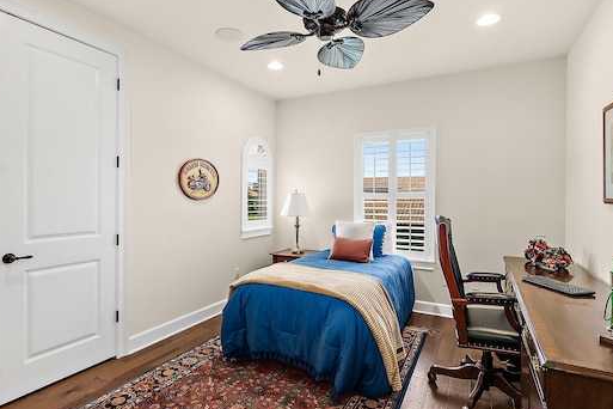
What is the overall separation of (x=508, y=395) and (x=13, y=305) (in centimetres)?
331

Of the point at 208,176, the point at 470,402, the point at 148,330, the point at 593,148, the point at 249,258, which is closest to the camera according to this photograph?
the point at 470,402

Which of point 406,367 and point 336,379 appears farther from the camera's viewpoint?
point 406,367

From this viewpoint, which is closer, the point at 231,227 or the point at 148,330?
the point at 148,330

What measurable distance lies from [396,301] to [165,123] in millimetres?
2742

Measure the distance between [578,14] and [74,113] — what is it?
3.94m

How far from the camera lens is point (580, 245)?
2.82 metres

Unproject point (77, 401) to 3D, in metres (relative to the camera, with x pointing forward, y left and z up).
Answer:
(2.23, 1.54, -1.32)

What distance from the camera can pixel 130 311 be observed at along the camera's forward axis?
295 cm

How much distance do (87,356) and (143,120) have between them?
2.03m

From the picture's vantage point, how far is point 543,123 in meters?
3.44

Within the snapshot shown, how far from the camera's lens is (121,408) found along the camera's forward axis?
214 centimetres

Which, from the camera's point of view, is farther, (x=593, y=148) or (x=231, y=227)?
(x=231, y=227)

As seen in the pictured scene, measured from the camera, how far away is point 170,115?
3.28m

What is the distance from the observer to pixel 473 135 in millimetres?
3751

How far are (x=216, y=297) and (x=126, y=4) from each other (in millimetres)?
2986

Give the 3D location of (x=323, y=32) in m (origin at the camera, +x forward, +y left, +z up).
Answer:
(2.23, -0.11, 1.15)

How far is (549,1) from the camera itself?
7.87 feet

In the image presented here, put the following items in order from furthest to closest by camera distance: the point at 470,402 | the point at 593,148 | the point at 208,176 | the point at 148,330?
the point at 208,176
the point at 148,330
the point at 593,148
the point at 470,402

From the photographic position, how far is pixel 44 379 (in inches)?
93.8

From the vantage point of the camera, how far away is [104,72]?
2.71 m

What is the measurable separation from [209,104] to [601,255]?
12.3ft

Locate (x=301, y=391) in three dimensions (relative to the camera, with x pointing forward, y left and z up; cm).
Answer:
(235, 3, -131)
